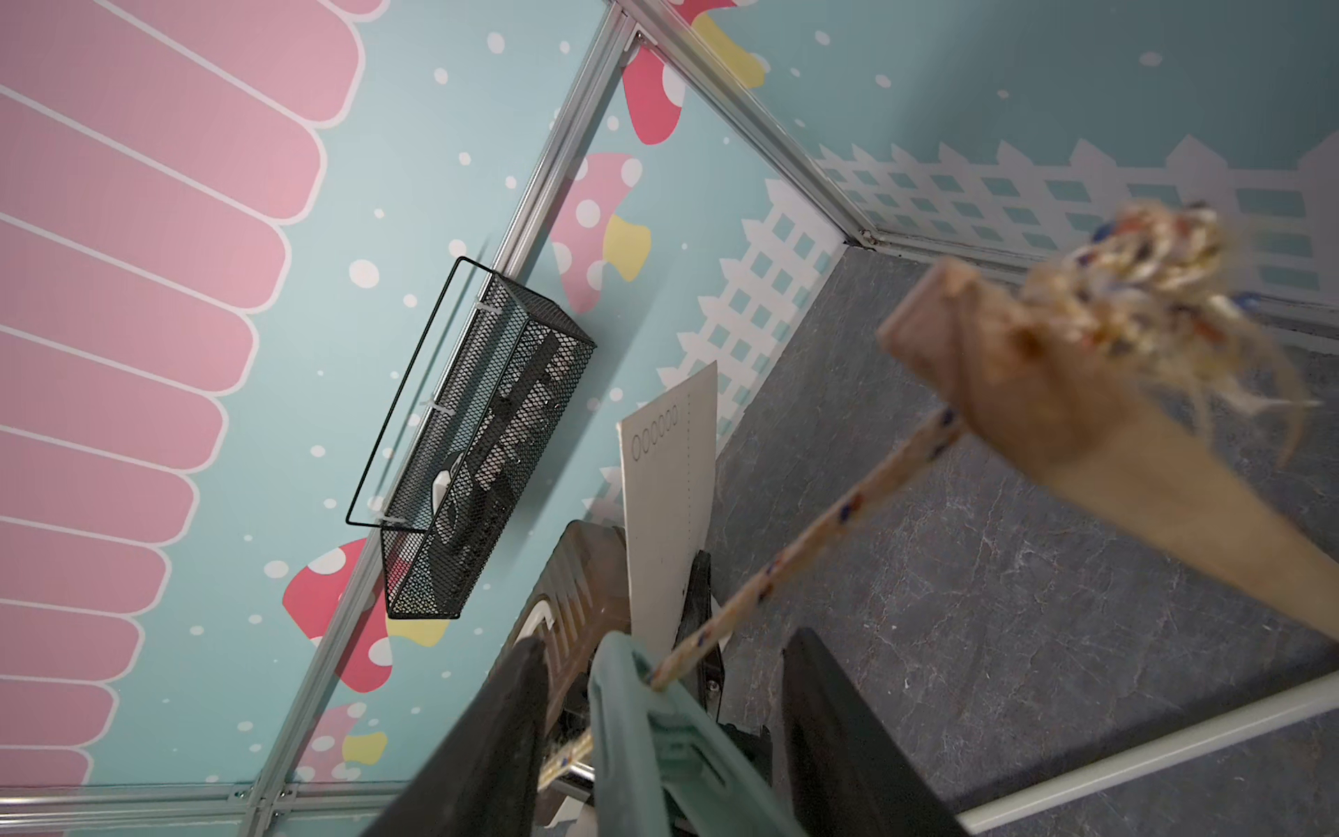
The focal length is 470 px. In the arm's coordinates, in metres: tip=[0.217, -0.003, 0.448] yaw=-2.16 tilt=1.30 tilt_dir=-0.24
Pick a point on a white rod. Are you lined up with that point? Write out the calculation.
White rod: at (1160, 751)
Going straight down, the gripper lands at: (1182, 766)
Error right in the image ≈ -0.006 m
Error up in the image ≈ 0.007 m
Image right, in the arm's axes = (cos(yaw), sin(yaw)) = (cos(-2.16), sin(-2.16)) = (-0.556, -0.831)
Image up, in the arm's axes = (-sin(yaw), cos(yaw)) = (0.831, -0.556)
Move = error right * image right + error up * image up = -0.006 * (-0.556, -0.831) + 0.007 * (0.831, -0.556) = (0.009, 0.001) m
New position = tip + move = (0.217, -0.003) + (0.009, 0.001) = (0.226, -0.002) m
Distance to move = sqrt(0.009^2 + 0.001^2) = 0.009 m
Lined up (within 0.02 m)? 0.009 < 0.02, so yes
